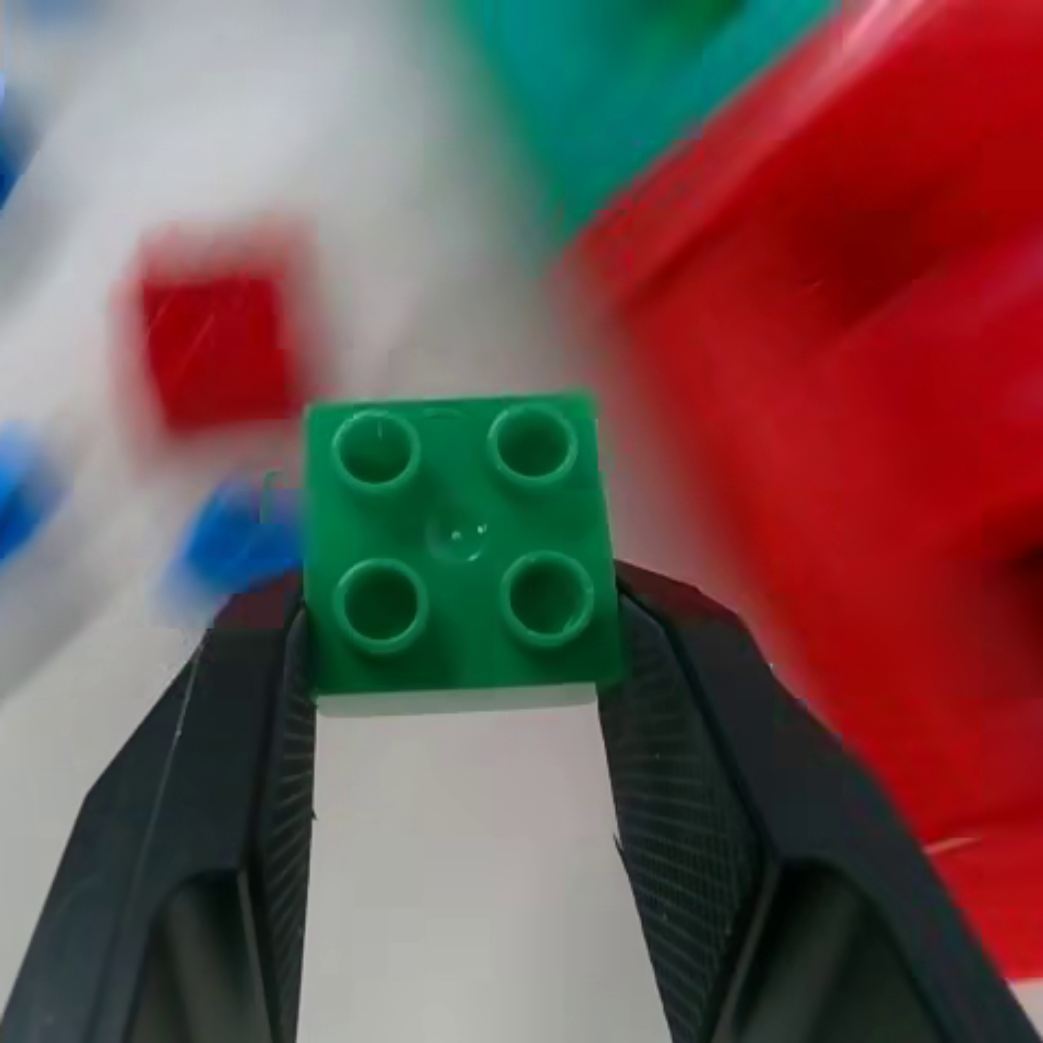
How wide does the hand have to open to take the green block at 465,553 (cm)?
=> Approx. 3.1 cm
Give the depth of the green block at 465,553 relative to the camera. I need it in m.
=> Approx. 0.087 m
